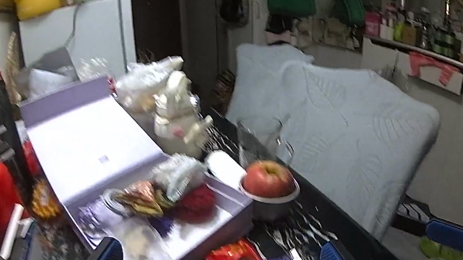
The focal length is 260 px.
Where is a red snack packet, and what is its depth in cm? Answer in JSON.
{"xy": [242, 251], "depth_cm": 32.3}
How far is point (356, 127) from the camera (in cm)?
52.7
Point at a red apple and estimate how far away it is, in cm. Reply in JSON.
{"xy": [268, 179], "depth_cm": 37.8}
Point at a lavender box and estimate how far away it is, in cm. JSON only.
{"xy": [89, 146], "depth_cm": 45.8}
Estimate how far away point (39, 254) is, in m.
0.302
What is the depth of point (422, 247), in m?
1.089
